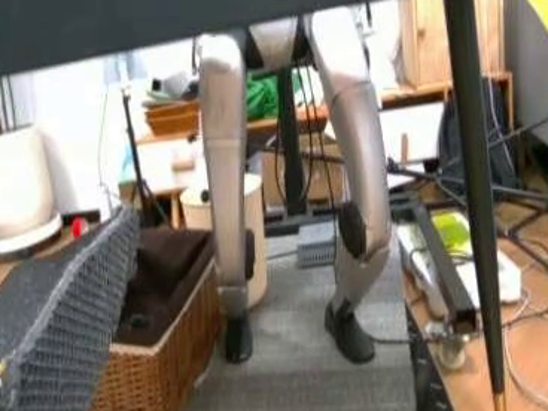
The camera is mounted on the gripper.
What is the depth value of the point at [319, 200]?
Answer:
about 2.05 meters
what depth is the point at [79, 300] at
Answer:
about 0.07 meters
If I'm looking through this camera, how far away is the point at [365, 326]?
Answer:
about 1.22 meters
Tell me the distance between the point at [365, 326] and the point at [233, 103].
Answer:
about 0.57 meters
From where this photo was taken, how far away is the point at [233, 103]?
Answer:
about 0.94 meters
